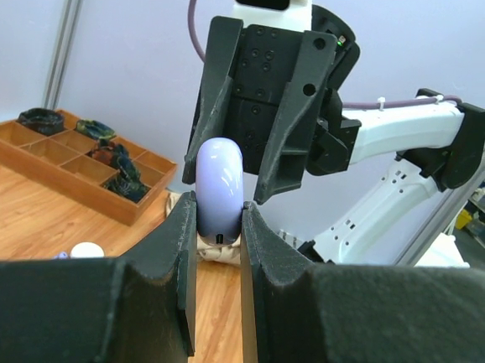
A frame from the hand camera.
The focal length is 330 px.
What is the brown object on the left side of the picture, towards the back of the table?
It is a wooden-looking tray divided into compartments.

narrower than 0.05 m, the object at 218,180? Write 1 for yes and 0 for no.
1

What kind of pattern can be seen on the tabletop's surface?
It has a light brown wood-grain pattern.

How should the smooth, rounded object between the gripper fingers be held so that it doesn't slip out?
Grip it gently but firmly on opposite sides, because its smooth, curved surface could slide.

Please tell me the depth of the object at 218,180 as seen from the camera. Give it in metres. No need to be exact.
approximately 0.13 m

